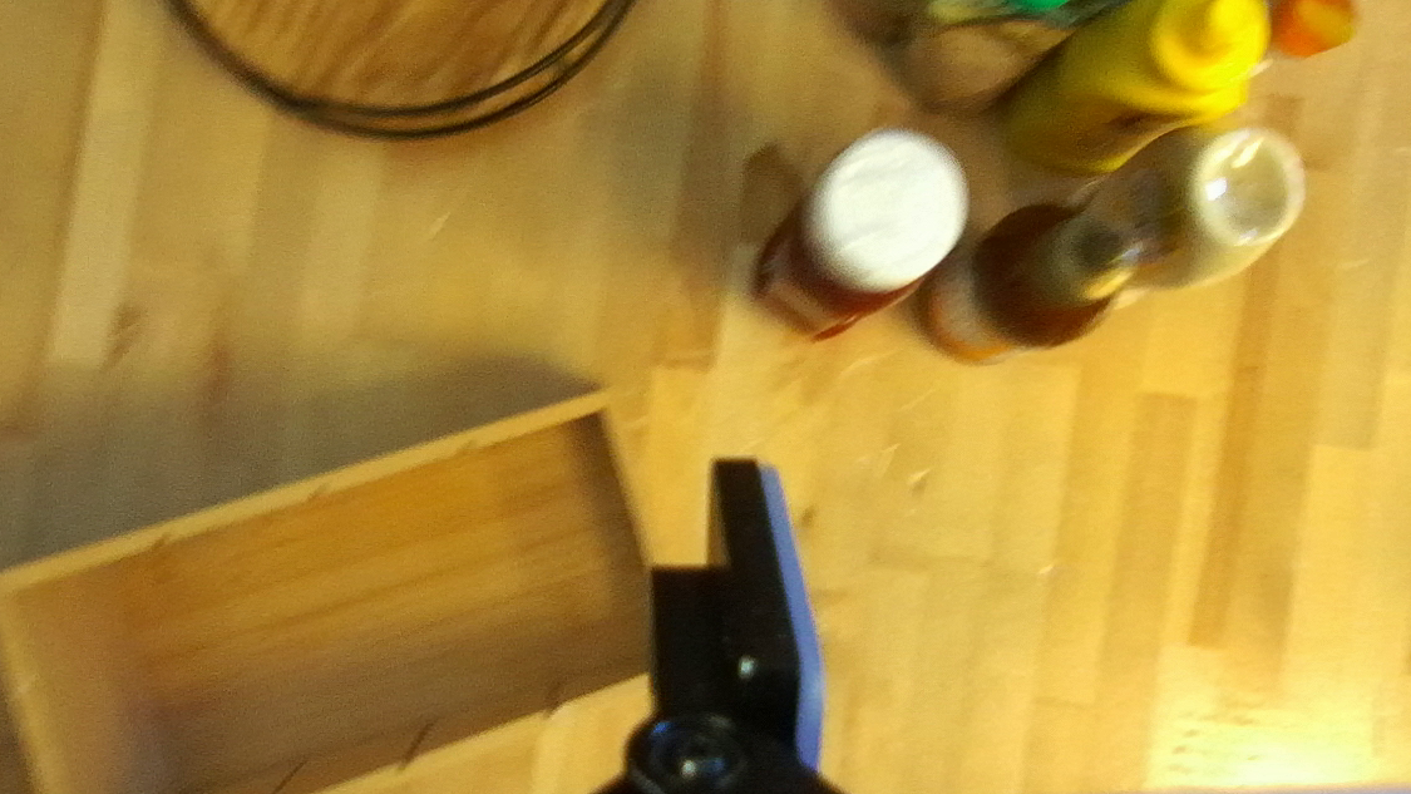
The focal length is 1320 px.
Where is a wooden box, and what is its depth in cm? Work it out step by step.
Position in the image: (264, 652)
Edge pixels: (22, 740), (640, 554)
Size in pixels = √((640 − 22)² + (740 − 554)²) = 645 px
Actual size ≈ 26.8 cm
Distance from the camera = focal length × actual size ÷ size in pixels = 1320 × 26.8 ÷ 645 = 54.8 cm
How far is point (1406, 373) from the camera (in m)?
0.614
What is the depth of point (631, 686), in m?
0.555
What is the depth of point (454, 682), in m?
0.606
